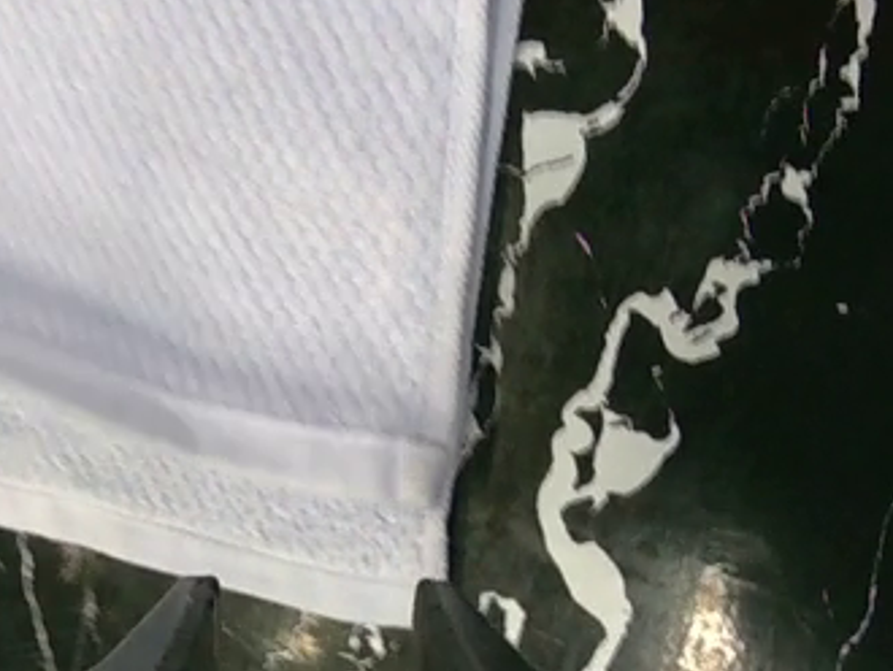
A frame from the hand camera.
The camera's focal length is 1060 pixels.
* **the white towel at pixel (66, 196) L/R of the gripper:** left
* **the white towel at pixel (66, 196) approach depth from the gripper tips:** 13.7 centimetres
